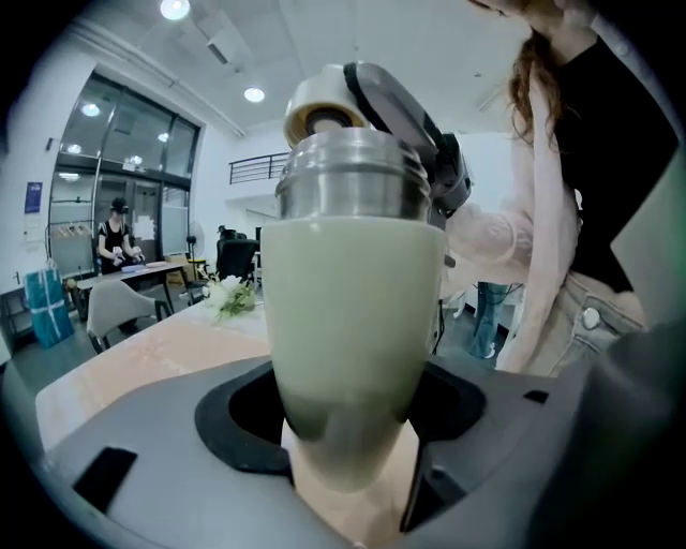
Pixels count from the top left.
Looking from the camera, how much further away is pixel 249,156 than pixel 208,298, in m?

My estimate is 3.74 meters.

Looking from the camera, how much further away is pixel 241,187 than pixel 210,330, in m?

My estimate is 3.94 meters.

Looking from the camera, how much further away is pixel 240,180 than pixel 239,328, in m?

My estimate is 3.89 meters.

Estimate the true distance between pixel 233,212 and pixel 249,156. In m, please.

Around 1.97 meters.

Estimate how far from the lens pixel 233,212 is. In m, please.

Somewhere near 4.72 meters.

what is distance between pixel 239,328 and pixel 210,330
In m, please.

Looks like 0.08 meters.

